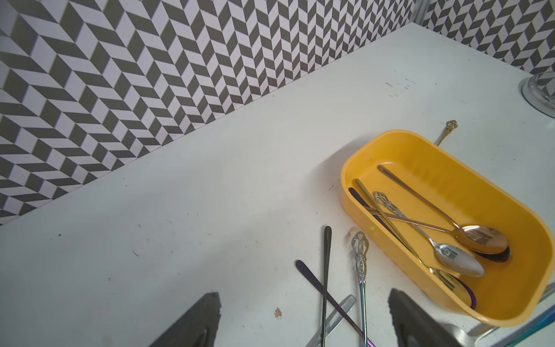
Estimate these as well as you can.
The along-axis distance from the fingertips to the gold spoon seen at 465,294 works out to 0.098 meters.
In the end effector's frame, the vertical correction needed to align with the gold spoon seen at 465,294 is 0.136 meters down.
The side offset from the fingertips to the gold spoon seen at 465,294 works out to 0.216 meters to the right.
